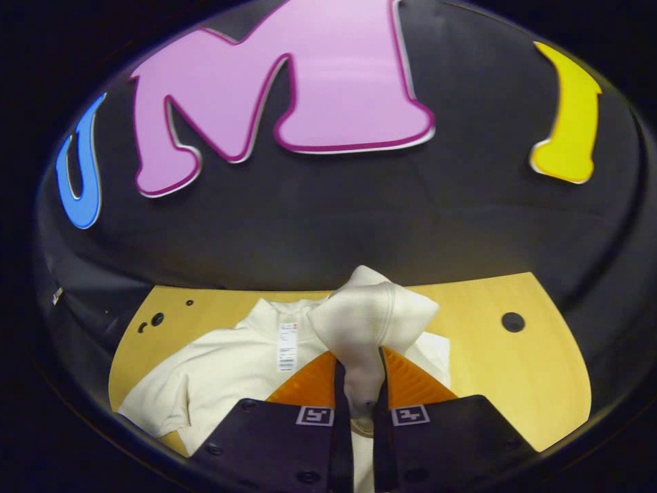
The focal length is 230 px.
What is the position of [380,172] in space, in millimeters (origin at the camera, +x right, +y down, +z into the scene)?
(59, -97, 236)

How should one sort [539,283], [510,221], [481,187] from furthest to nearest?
1. [539,283]
2. [510,221]
3. [481,187]

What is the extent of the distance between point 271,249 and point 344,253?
4.72 inches

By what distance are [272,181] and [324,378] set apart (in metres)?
0.231

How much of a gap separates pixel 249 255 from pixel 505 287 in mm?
550

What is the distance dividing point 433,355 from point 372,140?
0.381m

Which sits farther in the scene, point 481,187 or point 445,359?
point 445,359

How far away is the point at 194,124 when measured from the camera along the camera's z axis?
0.563ft

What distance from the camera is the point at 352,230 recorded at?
31.3 centimetres

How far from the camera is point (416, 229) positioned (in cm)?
30.7

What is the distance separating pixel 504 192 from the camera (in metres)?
0.239

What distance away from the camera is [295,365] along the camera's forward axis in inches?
12.81

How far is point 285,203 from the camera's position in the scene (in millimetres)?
272

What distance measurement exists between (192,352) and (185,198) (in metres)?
0.344

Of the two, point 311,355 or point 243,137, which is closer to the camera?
point 243,137

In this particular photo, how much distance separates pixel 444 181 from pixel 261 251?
0.301 metres

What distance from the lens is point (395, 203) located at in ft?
0.892

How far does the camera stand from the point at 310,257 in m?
0.366

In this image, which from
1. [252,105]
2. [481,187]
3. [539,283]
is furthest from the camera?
[539,283]

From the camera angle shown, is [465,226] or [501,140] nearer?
[501,140]

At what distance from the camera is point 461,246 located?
335 millimetres

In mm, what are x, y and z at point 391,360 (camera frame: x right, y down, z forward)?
(34, 73, 105)

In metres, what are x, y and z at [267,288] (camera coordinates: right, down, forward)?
(-0.138, 0.106, 0.475)
